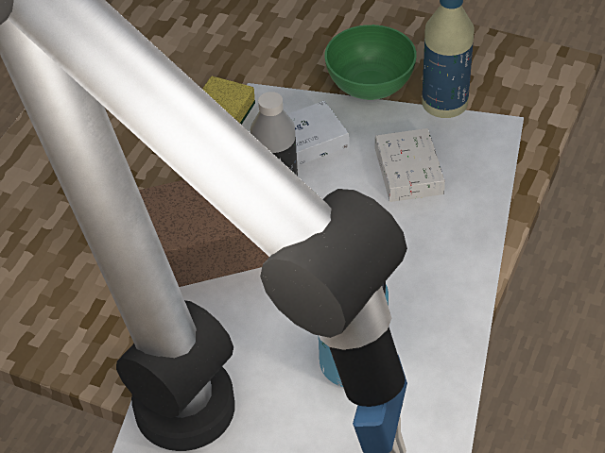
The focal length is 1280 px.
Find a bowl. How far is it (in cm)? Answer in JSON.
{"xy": [371, 60], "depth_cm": 182.7}
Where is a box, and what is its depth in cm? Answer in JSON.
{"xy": [318, 132], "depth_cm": 171.1}
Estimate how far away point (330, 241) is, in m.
1.052
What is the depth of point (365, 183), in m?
1.683
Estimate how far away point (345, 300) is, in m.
1.041
